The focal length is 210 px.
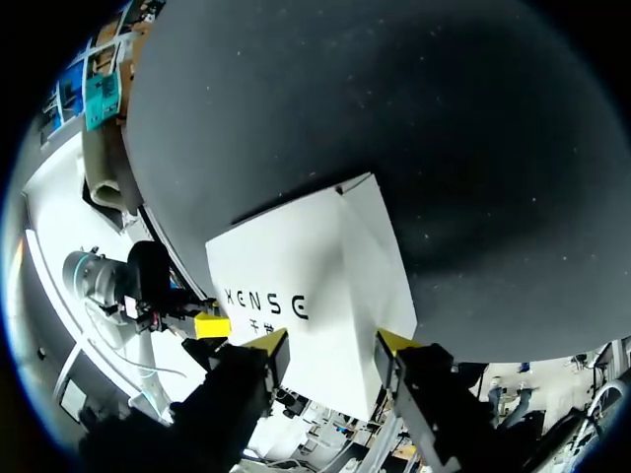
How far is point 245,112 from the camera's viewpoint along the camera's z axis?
5.13 inches

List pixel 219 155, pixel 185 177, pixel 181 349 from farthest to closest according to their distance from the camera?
pixel 181 349, pixel 185 177, pixel 219 155

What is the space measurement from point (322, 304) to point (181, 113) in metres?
0.275

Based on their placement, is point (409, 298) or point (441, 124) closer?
point (441, 124)

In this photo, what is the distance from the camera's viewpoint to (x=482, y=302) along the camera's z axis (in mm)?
124

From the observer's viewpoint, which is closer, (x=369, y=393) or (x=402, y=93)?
(x=402, y=93)

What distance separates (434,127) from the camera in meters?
0.082

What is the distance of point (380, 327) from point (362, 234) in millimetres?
59

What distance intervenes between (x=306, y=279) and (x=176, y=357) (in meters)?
3.311

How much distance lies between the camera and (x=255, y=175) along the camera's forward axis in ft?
0.547

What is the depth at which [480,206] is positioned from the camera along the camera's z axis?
92 mm

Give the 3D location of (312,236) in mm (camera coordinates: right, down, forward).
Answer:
(-9, -8, 108)

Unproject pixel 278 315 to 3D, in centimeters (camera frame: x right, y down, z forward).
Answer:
(-3.8, 4.8, 14.7)

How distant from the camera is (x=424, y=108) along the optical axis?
0.259 ft

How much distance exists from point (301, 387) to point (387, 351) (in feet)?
0.363

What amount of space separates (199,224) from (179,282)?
3.579 feet

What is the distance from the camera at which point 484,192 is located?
8.7 cm

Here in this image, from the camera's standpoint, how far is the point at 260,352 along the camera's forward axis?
77 mm

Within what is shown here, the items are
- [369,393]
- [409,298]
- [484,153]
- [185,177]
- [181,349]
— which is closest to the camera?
[484,153]

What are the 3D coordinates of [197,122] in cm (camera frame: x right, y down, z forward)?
(-14.5, -14.3, 16.1)

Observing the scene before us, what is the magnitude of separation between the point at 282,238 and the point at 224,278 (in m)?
0.130

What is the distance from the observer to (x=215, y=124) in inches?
5.99

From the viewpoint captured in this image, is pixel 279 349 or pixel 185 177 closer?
pixel 279 349
